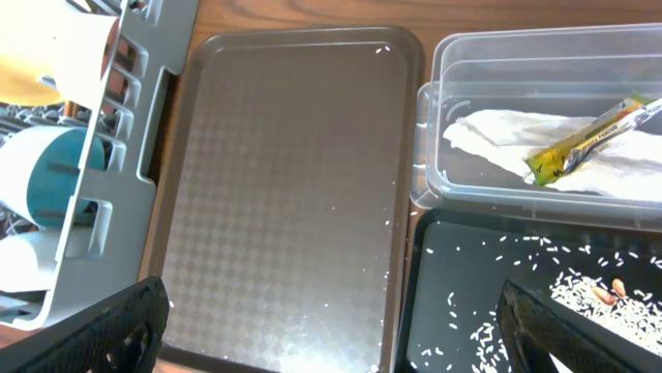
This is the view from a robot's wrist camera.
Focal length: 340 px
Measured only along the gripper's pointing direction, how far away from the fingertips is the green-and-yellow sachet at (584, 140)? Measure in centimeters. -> 20.5 cm.
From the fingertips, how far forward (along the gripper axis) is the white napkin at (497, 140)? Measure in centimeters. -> 24.1 cm.
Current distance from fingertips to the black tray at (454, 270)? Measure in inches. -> 10.8 in.
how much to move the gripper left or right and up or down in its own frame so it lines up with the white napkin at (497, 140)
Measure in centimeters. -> Right: 16.1 cm / down: 2.4 cm.
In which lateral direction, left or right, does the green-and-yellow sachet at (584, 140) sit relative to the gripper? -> Right.
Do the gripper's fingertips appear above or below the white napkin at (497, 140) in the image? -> Below.
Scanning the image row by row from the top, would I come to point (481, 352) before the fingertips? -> No.
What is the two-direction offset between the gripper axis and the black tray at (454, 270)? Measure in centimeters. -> Right: 12.4 cm / down: 14.4 cm.
